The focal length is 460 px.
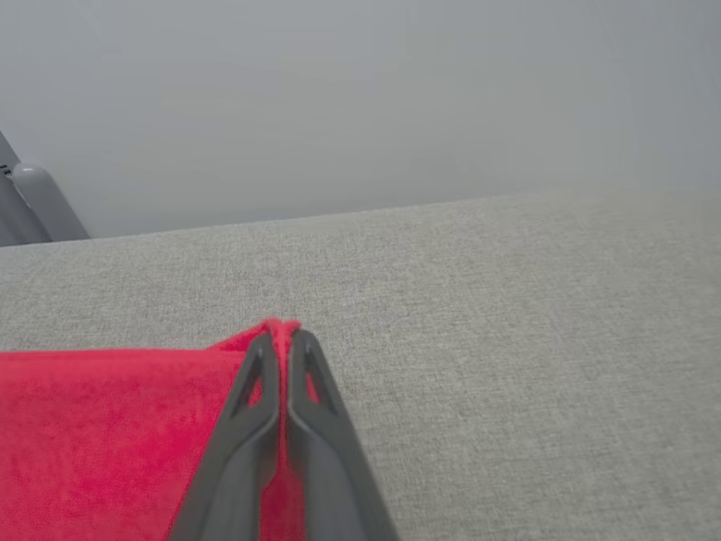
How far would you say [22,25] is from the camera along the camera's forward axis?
1.121 feet

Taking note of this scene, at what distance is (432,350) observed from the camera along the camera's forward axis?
179 millimetres

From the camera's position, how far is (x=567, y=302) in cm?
19.8

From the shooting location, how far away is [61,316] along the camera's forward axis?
184 mm

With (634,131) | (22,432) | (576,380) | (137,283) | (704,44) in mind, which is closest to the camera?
(22,432)

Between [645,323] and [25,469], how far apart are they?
0.750ft

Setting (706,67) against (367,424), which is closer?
(367,424)

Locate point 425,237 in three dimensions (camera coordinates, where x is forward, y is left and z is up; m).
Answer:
(0.225, -0.029, 0.015)

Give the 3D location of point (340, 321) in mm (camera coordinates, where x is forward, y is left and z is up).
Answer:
(187, 8, -21)

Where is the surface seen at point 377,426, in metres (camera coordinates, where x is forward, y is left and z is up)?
(0.156, -0.006, -0.054)

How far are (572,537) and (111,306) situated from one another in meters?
0.191

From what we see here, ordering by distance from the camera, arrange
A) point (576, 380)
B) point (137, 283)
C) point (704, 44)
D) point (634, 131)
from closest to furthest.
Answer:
point (576, 380) → point (137, 283) → point (704, 44) → point (634, 131)

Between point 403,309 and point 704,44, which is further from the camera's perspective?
point 704,44

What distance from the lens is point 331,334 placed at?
0.182 metres

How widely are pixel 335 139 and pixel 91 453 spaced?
39.2 centimetres

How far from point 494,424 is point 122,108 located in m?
0.421

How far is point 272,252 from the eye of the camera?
217 millimetres

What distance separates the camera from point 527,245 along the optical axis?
0.725ft

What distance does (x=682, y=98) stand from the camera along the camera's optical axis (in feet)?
1.573

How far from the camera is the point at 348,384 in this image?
6.56 inches

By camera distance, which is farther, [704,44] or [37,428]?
[704,44]

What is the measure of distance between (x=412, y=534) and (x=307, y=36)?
1.238 ft

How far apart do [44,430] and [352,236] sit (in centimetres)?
15.3
